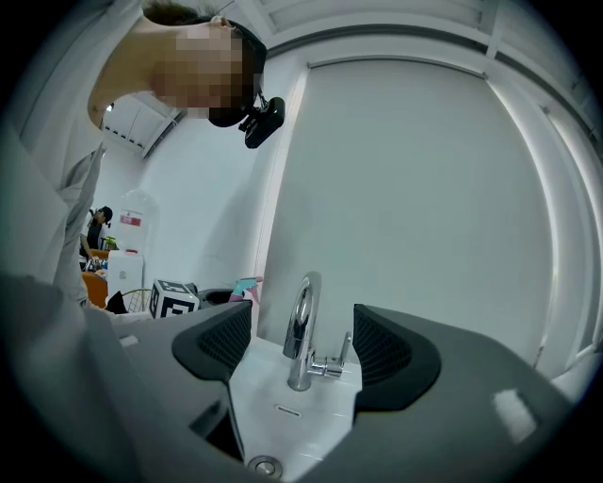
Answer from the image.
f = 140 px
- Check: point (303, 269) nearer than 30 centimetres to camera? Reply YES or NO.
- NO.
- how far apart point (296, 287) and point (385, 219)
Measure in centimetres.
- It comes to 35.7 centimetres.
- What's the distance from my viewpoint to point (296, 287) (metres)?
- Roughly 0.451 metres from the viewpoint.
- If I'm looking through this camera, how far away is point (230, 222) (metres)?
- 0.428 metres, roughly.
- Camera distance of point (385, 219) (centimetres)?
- Approximately 40.1 centimetres.
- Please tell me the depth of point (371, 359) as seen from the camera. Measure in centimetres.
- The camera is 6.0 centimetres from point (371, 359).
